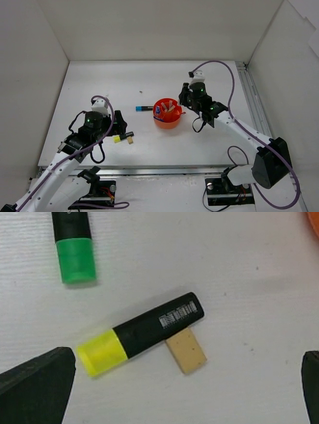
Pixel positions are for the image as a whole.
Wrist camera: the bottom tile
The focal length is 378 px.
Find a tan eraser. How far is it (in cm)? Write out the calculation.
Location: (186, 351)
Endpoints: (176, 333), (196, 369)
Size in the image = sqrt((196 - 176)^2 + (369 - 333)^2) = 41 px
Physical size: about 3.4 cm
Depth = focal length * physical size / size in the image = 378 * 3.4 / 41 = 31.3 cm
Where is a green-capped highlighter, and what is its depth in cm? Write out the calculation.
Location: (70, 218)
Endpoints: (52, 219), (87, 214)
Size in the image = sqrt((87 - 52)^2 + (219 - 214)^2) = 35 px
Physical size: about 2.7 cm
Depth = focal length * physical size / size in the image = 378 * 2.7 / 35 = 29.2 cm
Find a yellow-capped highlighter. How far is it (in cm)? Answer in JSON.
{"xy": [141, 333], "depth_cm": 29.3}
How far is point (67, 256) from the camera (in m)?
0.28
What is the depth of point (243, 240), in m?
0.34
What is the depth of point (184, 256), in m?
0.32
